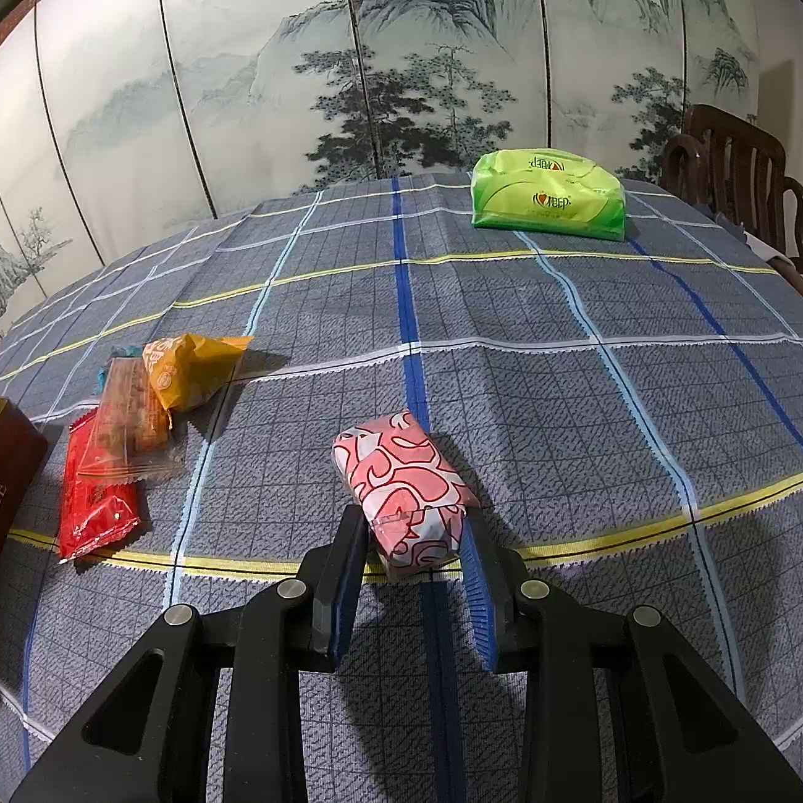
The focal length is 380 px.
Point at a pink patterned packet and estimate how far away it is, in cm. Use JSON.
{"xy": [403, 488], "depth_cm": 11.7}
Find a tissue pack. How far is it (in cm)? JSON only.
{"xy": [548, 194], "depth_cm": 25.8}
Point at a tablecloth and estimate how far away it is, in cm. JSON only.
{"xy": [532, 395], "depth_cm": 16.7}
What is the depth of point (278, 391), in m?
0.188
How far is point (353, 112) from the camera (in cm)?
72.1
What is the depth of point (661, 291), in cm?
21.8
